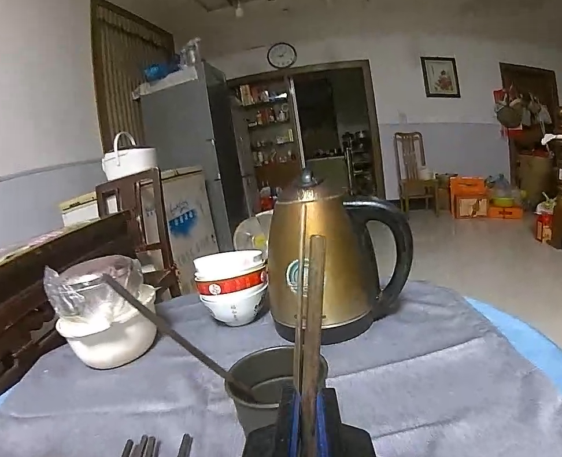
Of the two, the surface at (215, 27) and the surface at (187, 85), the one nearest the camera is the surface at (187, 85).
Measured in 3D, the distance from the surface at (395, 44) to the surface at (215, 27) is 228 cm.
Measured point to point, the surface at (201, 81) and the surface at (187, 85) are 13 cm apart.
In camera coordinates, the surface at (506, 293) has a depth of 177 cm.
